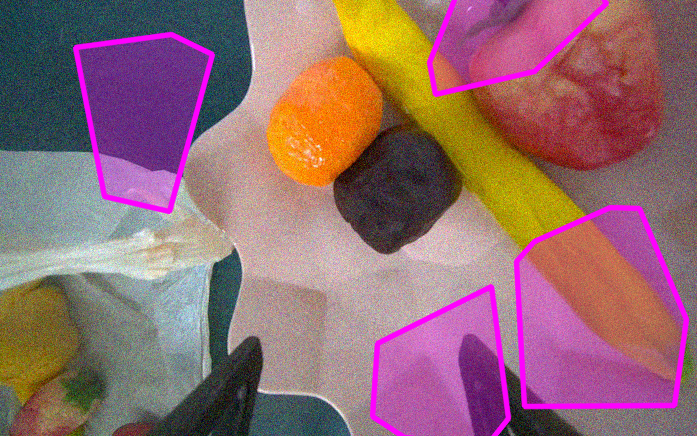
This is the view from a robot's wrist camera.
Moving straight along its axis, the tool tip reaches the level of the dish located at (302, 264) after 5.9 centimetres.
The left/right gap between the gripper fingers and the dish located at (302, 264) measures 3.2 centimetres left.
